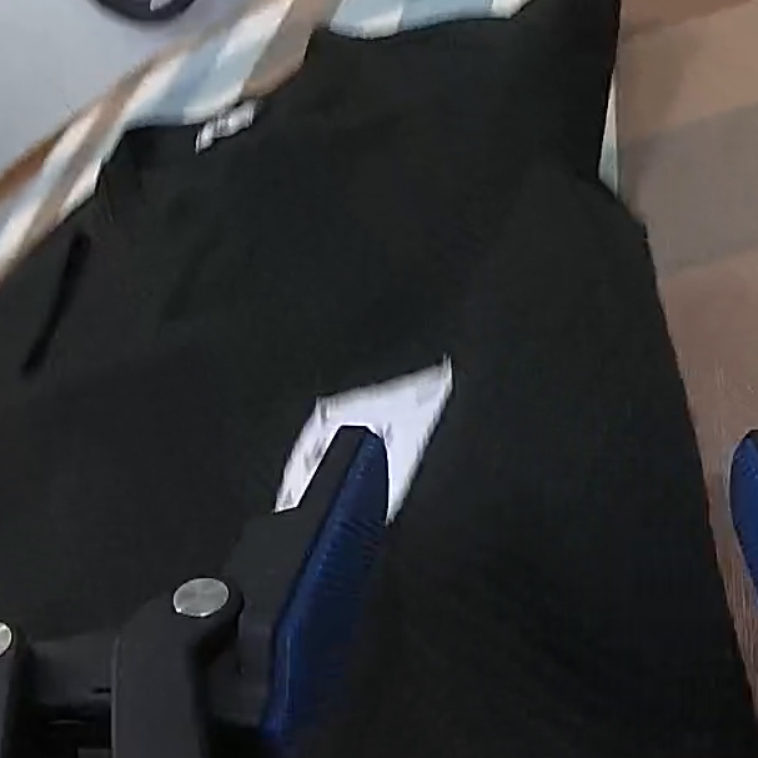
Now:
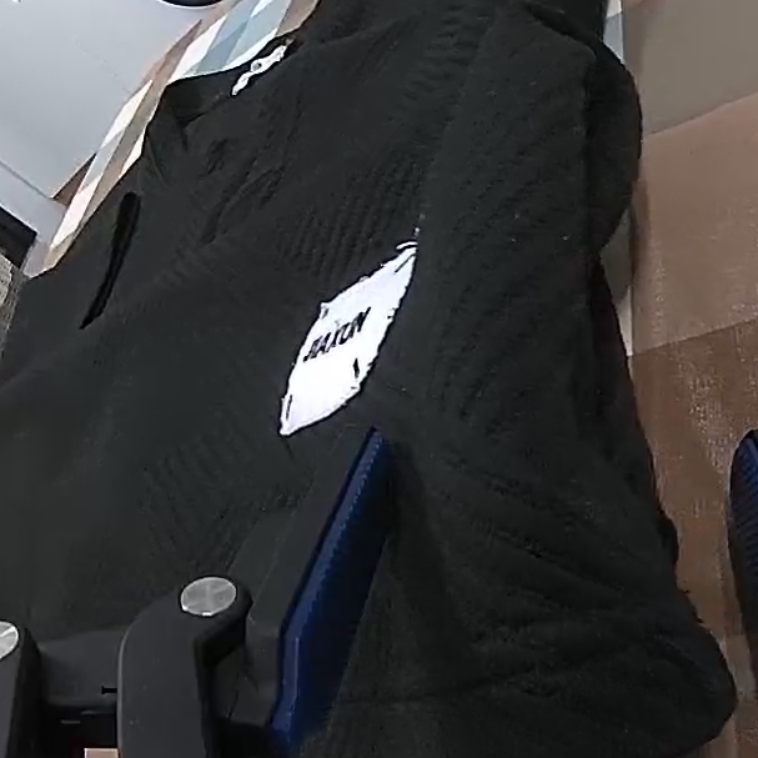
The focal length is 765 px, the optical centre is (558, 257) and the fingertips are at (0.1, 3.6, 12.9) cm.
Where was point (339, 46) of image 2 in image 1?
[319, 126]
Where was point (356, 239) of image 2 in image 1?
[350, 347]
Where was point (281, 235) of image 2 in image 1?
[263, 327]
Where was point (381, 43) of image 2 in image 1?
[368, 134]
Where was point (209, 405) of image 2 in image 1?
[188, 489]
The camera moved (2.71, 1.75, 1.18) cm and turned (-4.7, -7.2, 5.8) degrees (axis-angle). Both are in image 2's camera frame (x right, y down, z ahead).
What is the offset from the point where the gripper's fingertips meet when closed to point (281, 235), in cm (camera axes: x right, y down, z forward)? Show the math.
Match in image 1: (263, 327)
Lens distortion: large, but it mostly cancels out here
Without the rotation = (263, 327) rotated by (4.7, 7.2, -5.8) degrees = (375, 286)
Shift in x = 375 - 281 = 94 px
Pixels from centre = 375 - 558 = -183 px
Depth = (focal length * move right - pixels from centre * move ahead) / shift = (765 * 2.71 - (-183) * 1.18) / 94 = (2073.15 - (-215.94)) / 94 = 2289.09 / 94 = 24.4 cm
Right of the camera ~ -9.3 cm
Down from the camera ~ -0.8 cm
From the fingertips = (right, down, depth) - fingertips = (-9.3, -0.8, 24.4) - (0.1, 3.6, 12.9) = (-9.4, -4.4, 11.5) cm
Between the fingers? no
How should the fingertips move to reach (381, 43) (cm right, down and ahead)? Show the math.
Match in image 1: (368, 134)
Lens distortion: small
Without the rotation = (368, 134) rotated by (4.7, 7.2, -5.8) degrees = (451, 87)
Shift in x = 451 - 381 = 70 px
Pixels from centre = 451 - 558 = -107 px
Depth = (focal length * move right - pixels from centre * move ahead) / shift = (765 * 2.71 - (-107) * 1.18) / 70 = (2073.15 - (-126.26)) / 70 = 2199.41 / 70 = 31.4 cm
Right of the camera ~ -7.6 cm
Down from the camera ~ -9.3 cm
From the fingertips = (right, down, depth) - fingertips = (-7.6, -9.3, 31.4) - (0.1, 3.6, 12.9) = (-7.7, -12.9, 18.5) cm
Between the fingers? no
